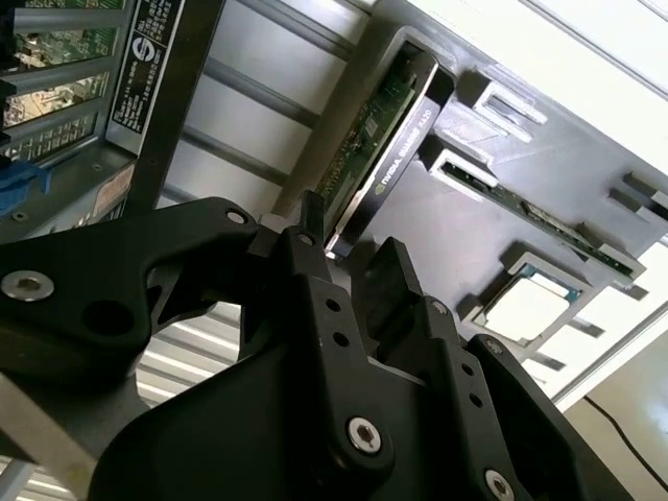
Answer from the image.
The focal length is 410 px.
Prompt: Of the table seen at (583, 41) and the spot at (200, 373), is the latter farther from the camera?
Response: Yes.

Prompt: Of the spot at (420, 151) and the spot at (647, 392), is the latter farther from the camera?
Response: Yes.

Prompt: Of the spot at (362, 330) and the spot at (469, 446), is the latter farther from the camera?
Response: No.

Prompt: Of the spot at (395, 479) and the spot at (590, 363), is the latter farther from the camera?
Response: Yes.

